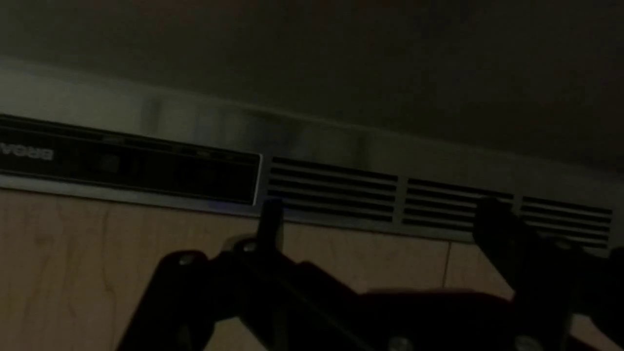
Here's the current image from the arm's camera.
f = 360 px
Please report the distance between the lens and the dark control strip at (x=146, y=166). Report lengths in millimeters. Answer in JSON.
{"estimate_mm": 195}
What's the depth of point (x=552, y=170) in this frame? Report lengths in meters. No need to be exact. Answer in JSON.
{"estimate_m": 0.25}
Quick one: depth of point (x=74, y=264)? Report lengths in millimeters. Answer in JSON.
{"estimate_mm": 193}
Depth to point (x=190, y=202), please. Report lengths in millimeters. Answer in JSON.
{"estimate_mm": 202}
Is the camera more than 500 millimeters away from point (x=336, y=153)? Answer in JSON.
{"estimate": false}
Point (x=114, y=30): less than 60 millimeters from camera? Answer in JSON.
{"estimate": false}
